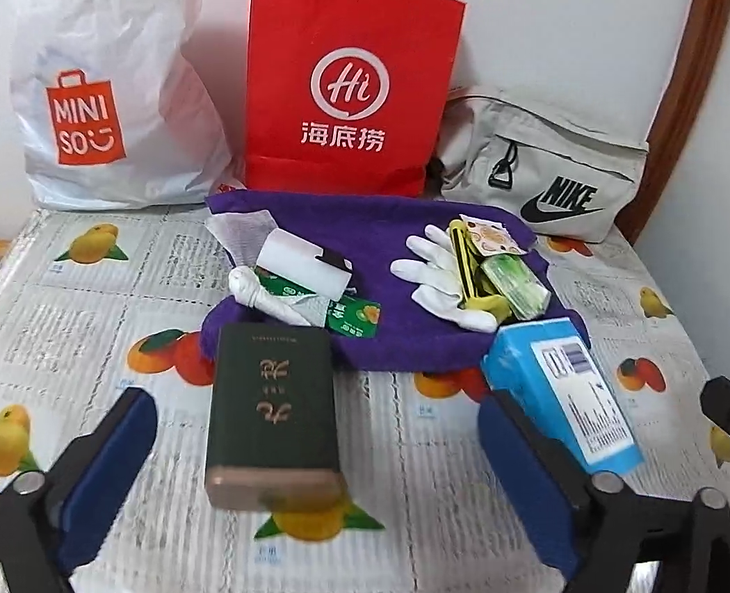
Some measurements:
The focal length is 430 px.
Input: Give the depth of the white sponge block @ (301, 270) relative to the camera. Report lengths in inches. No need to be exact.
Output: 14 inches
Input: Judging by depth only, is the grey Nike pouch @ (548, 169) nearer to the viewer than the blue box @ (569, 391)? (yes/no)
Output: no
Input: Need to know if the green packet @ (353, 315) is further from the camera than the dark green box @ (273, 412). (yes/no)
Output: yes
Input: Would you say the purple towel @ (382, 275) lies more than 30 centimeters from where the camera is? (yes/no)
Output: yes
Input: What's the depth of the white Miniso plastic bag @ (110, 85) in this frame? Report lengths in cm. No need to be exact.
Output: 31 centimeters
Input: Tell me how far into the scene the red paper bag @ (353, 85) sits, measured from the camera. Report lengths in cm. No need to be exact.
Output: 43 centimeters
